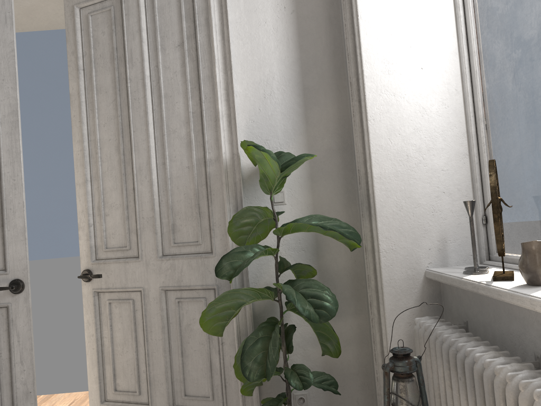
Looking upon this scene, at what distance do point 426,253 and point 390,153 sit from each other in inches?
19.3

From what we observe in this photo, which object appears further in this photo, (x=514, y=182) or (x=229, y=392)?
(x=229, y=392)

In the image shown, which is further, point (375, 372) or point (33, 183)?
point (33, 183)

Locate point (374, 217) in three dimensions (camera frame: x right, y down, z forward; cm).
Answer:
(48, 5, 217)

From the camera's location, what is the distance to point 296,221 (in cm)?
214

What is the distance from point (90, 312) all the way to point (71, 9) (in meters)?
1.90

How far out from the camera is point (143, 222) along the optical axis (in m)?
2.72

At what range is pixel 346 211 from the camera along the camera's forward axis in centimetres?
252

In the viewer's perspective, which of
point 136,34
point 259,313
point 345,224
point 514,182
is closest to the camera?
point 514,182

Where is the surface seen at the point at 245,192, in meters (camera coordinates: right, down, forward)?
(-0.13, -0.08, 2.52)

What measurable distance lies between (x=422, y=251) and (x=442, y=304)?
258mm

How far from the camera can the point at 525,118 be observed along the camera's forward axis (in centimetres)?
179

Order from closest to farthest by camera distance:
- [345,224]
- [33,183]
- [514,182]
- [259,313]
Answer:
1. [514,182]
2. [345,224]
3. [259,313]
4. [33,183]

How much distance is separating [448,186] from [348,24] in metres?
0.91

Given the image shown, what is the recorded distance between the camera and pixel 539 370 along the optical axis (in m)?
1.25

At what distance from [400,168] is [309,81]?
2.45 feet

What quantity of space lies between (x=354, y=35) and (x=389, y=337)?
1433mm

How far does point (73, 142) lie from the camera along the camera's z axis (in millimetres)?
2932

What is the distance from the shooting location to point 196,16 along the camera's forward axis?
260 centimetres

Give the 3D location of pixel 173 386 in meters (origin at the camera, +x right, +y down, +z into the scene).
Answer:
(-0.55, 1.02, 2.66)

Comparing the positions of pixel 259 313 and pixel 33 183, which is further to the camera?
pixel 33 183

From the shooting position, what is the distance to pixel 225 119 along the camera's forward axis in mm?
2529

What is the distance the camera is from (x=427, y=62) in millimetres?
2193
